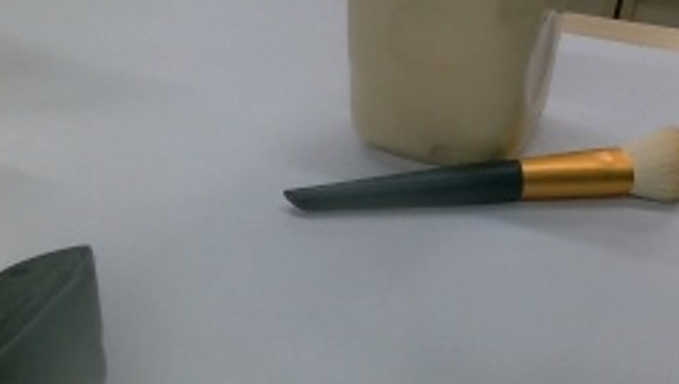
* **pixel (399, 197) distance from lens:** 256 millimeters
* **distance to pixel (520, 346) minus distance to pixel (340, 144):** -108 millimeters
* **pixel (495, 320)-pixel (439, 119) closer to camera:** Pixel (495, 320)
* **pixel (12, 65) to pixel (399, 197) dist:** 290 millimeters
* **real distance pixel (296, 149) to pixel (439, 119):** 75 millimeters
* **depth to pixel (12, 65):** 399 millimeters
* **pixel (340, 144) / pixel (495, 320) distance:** 130 millimeters
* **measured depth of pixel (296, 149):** 301 millimeters
